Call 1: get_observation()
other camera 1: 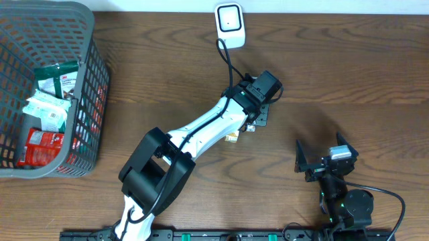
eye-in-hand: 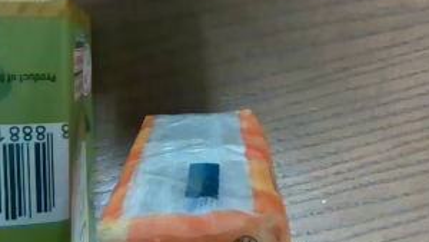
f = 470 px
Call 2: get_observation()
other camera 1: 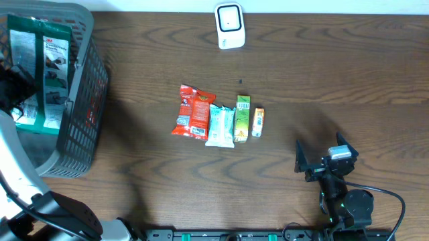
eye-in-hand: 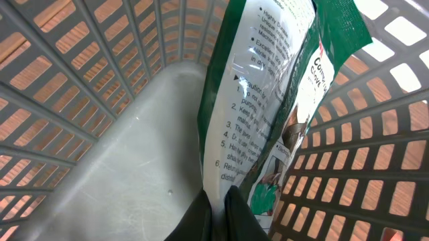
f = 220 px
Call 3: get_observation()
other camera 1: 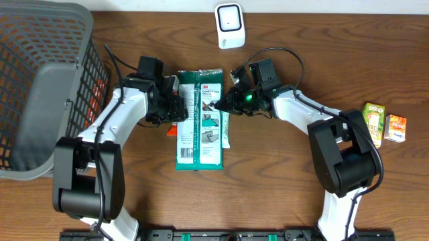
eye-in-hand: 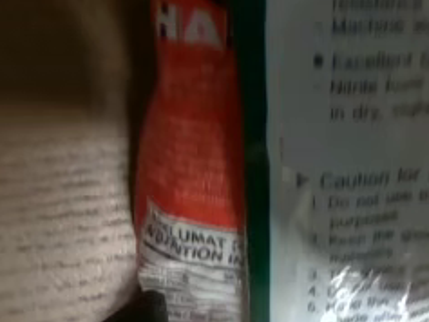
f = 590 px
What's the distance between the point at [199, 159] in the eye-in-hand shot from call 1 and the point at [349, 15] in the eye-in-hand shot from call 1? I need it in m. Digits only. 0.088
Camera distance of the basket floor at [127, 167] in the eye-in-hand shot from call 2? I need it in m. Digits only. 0.289
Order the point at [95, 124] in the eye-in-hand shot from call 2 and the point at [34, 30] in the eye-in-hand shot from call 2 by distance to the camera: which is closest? point at [34, 30] in the eye-in-hand shot from call 2
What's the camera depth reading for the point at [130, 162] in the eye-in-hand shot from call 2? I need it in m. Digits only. 0.291
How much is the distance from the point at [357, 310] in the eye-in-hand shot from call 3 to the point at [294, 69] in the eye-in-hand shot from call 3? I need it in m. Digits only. 0.054
